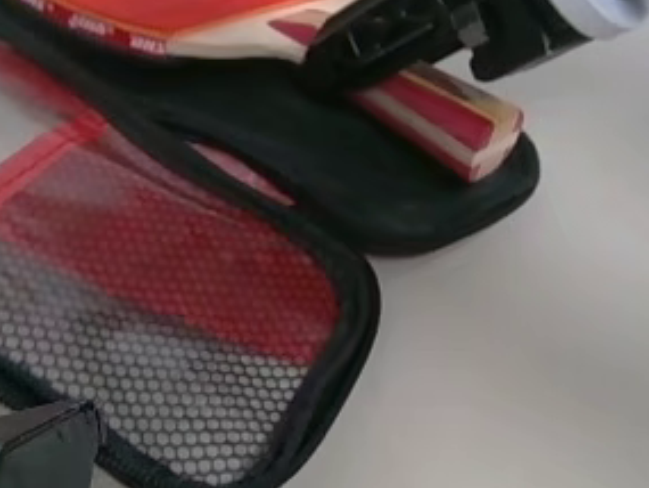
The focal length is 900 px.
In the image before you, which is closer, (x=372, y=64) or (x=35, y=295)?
(x=35, y=295)

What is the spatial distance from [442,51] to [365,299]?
0.091 m

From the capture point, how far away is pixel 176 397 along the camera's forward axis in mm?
201

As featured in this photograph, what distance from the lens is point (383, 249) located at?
0.277 metres

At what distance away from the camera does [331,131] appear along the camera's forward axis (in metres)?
0.308

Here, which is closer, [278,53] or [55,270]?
[55,270]

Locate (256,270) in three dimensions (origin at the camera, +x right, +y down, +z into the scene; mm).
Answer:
(-18, 7, 243)

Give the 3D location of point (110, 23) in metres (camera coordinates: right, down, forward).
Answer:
(-0.071, -0.072, 0.309)

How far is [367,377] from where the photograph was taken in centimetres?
24.4

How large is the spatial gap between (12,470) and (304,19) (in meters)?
0.278

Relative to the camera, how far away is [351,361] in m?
0.225

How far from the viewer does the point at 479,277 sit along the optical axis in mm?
287

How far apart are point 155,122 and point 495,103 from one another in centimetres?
11.0

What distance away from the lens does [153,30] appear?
0.309 metres

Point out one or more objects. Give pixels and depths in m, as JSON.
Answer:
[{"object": "case", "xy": [169, 329], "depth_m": 0.217}]

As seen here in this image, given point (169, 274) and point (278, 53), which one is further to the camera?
point (278, 53)

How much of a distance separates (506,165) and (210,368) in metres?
0.147

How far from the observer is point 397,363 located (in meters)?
0.251
